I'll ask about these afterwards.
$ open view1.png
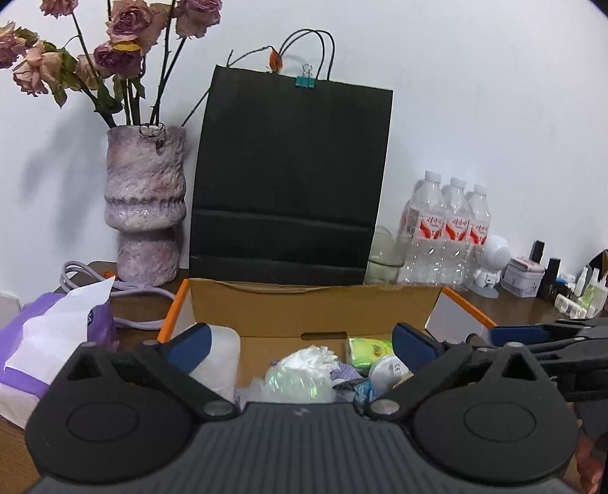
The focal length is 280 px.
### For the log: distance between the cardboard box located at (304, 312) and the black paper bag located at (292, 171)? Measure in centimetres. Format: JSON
{"result_cm": 17.9}

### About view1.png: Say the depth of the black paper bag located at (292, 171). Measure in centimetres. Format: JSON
{"result_cm": 36.0}

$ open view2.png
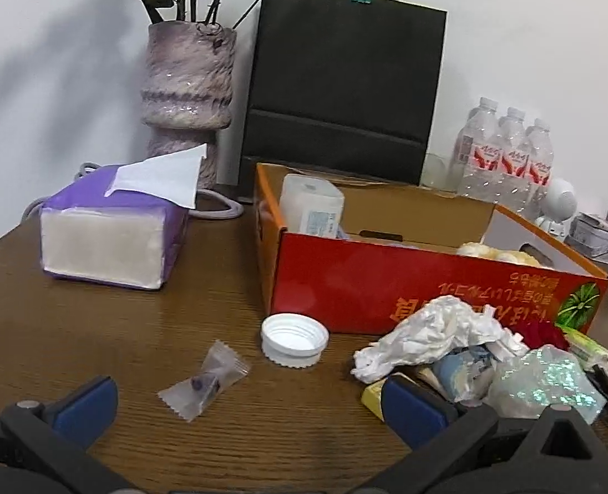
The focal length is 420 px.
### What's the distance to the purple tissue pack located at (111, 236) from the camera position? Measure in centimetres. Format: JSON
{"result_cm": 27.1}

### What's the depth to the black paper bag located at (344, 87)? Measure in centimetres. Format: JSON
{"result_cm": 52.9}

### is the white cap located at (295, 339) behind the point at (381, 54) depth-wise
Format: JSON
{"result": false}

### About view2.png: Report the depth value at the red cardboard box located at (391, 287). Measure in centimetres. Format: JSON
{"result_cm": 27.5}

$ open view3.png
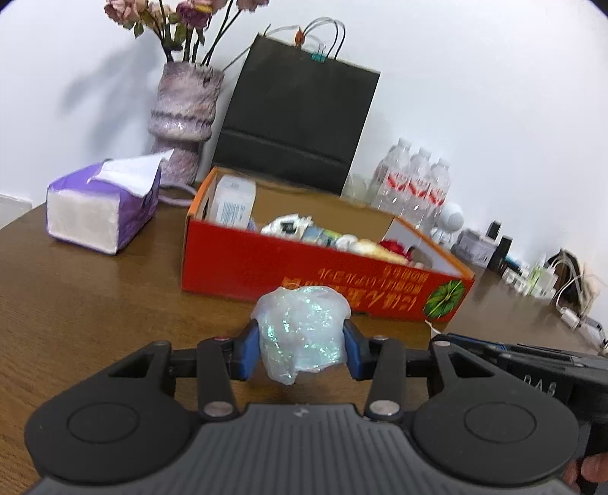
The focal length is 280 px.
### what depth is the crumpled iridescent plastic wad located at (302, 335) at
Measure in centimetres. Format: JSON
{"result_cm": 13.1}

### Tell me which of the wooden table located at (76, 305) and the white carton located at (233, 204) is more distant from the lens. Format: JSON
{"result": "white carton"}

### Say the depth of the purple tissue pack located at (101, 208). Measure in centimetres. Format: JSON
{"result_cm": 21.9}

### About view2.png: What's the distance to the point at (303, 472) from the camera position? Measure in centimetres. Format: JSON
{"result_cm": 16.8}

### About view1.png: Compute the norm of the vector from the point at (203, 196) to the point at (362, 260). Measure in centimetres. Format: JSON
{"result_cm": 23.8}

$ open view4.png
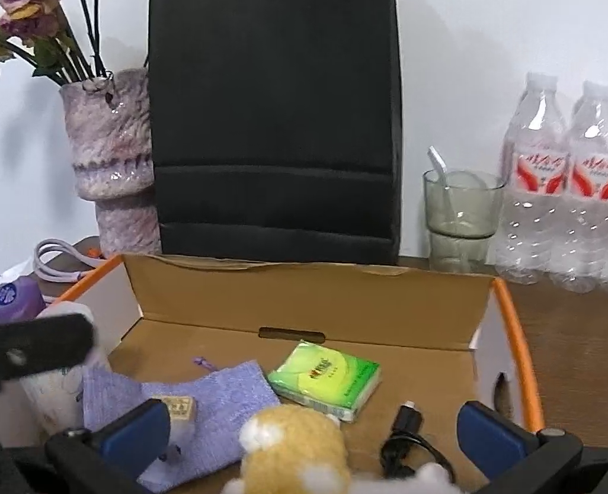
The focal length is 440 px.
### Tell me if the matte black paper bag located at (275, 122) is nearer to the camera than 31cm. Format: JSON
{"result": false}

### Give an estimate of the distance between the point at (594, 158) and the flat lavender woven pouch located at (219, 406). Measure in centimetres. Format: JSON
{"result_cm": 40.2}

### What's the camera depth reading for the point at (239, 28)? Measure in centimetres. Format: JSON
{"result_cm": 37.8}

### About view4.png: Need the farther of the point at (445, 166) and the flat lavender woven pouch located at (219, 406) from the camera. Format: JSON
{"result": "point at (445, 166)"}

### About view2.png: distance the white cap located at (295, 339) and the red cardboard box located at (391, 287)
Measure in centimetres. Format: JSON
{"result_cm": 7.7}

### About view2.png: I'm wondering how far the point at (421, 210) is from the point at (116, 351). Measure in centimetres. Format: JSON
{"result_cm": 39.7}

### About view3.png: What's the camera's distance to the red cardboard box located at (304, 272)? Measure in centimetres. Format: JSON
{"result_cm": 24.5}

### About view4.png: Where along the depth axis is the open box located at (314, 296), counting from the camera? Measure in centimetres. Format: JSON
{"result_cm": 34.7}

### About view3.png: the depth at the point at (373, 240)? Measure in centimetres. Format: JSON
{"result_cm": 50.7}

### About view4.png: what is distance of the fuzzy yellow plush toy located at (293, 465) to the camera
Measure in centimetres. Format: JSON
{"result_cm": 18.0}

